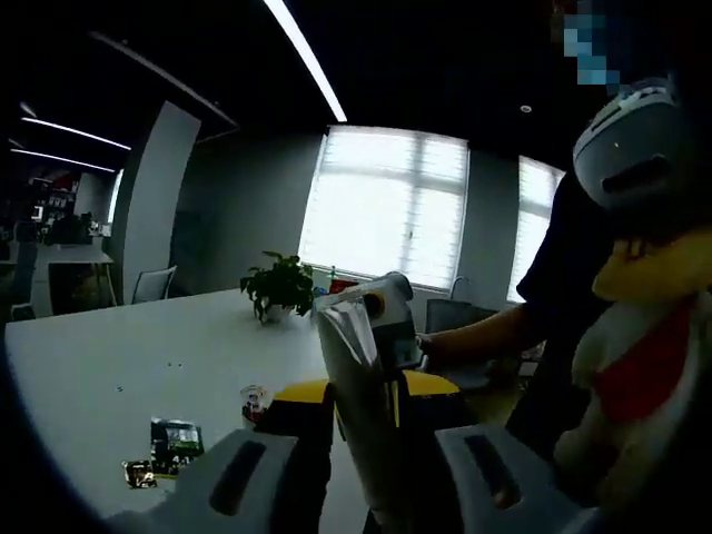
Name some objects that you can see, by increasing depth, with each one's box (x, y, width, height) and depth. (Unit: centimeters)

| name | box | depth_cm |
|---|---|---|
| green potted plant | [240, 251, 74, 71] | 102.8 |
| gray chair | [426, 298, 70, 94] | 170.8 |

